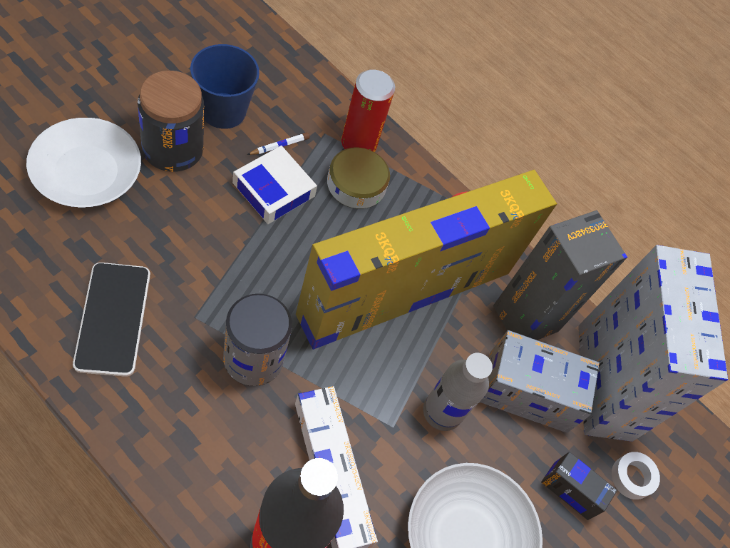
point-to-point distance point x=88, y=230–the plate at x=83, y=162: 4.1in
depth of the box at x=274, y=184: 43.8in
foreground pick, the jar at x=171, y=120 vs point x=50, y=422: the jar at x=171, y=120
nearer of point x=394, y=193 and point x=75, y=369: point x=75, y=369
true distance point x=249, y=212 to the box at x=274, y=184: 2.0in
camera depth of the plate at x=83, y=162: 43.5in
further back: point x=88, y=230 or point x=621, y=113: point x=621, y=113
